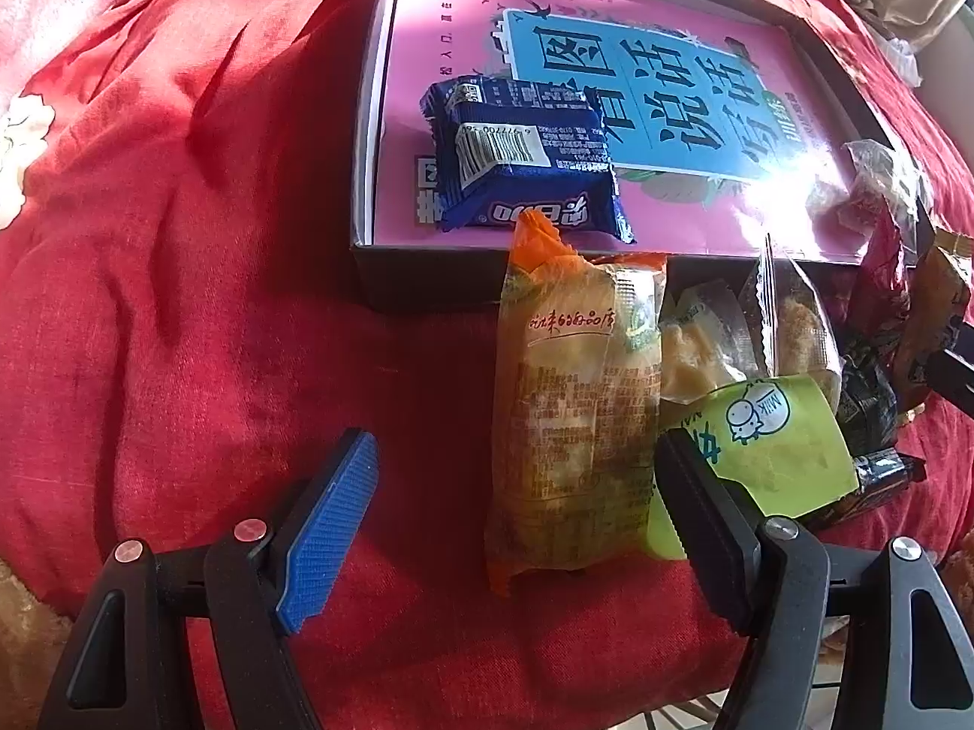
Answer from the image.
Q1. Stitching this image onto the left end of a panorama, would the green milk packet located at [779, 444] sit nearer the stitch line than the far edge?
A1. yes

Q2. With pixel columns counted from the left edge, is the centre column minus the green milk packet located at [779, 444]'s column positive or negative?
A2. negative

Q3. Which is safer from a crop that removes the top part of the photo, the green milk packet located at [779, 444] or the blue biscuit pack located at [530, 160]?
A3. the green milk packet

